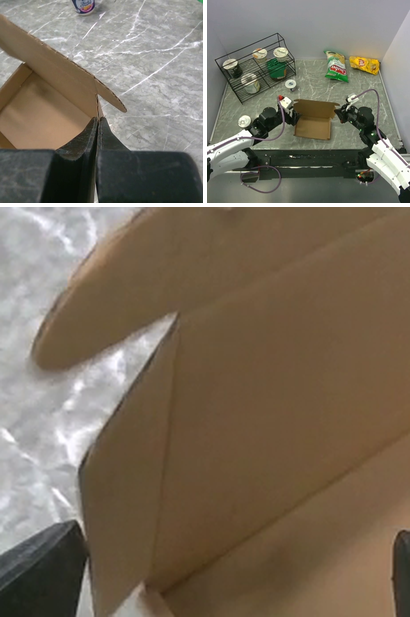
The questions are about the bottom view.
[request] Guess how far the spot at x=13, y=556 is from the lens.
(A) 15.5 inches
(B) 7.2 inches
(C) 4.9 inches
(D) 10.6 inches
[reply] C
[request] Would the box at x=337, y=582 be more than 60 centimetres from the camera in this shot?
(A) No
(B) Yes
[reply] A
